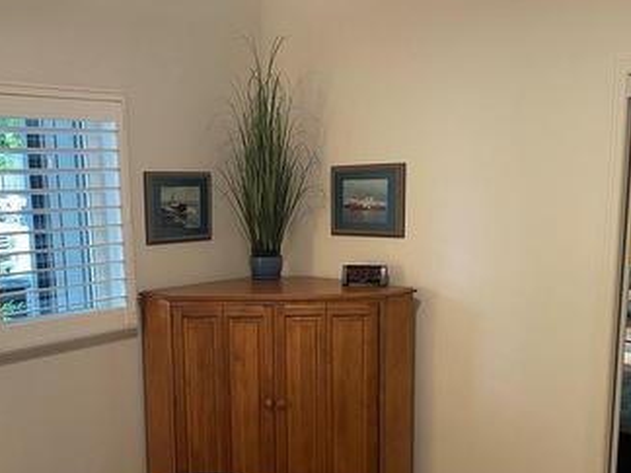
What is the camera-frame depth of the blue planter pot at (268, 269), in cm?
348.0
